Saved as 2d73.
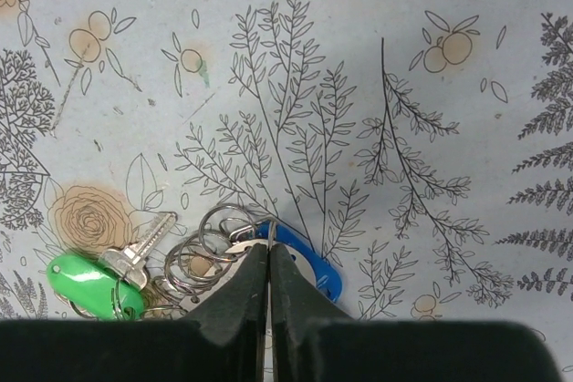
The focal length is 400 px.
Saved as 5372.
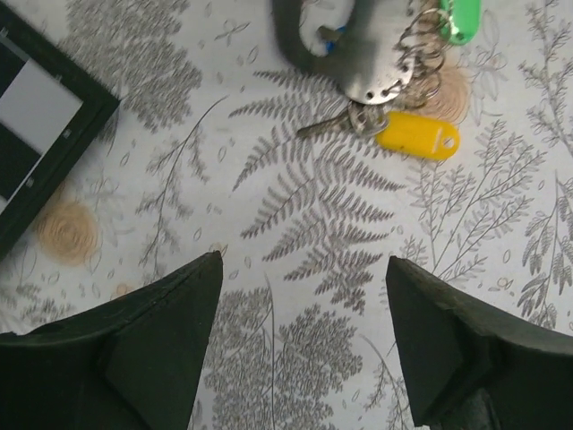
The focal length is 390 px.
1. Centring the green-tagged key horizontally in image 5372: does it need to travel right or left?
Left
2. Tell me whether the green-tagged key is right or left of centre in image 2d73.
Left
